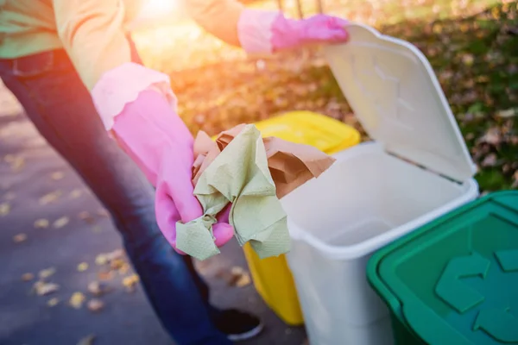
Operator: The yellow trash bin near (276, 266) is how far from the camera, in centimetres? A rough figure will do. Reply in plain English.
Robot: The yellow trash bin near (276, 266) sits 140cm from the camera.
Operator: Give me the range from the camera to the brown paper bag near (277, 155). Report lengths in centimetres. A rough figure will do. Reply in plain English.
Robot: The distance from the camera to the brown paper bag near (277, 155) is 86cm.
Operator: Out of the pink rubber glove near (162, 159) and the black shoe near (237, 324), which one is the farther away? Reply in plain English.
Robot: Ranking the pink rubber glove near (162, 159) and the black shoe near (237, 324) by depth, the farther comes out as the black shoe.
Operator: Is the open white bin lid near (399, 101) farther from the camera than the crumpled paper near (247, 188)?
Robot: yes
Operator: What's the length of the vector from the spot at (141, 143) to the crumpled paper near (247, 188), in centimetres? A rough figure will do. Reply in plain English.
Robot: distance from the spot at (141, 143) to the crumpled paper near (247, 188) is roughly 20cm
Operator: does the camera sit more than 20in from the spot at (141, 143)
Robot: yes
